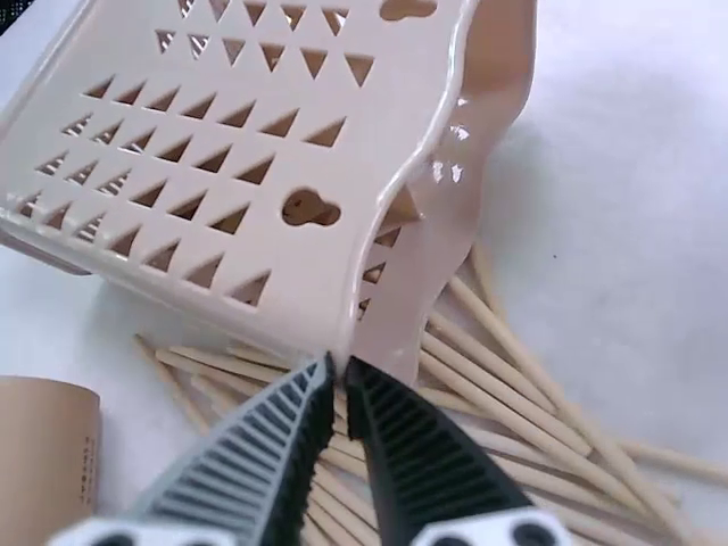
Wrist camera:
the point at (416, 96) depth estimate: 13 centimeters
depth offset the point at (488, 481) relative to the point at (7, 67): -24 centimeters
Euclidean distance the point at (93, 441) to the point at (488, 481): 17 centimeters
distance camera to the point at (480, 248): 21 centimeters
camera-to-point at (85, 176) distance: 17 centimeters
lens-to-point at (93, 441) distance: 20 centimeters
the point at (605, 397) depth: 18 centimeters
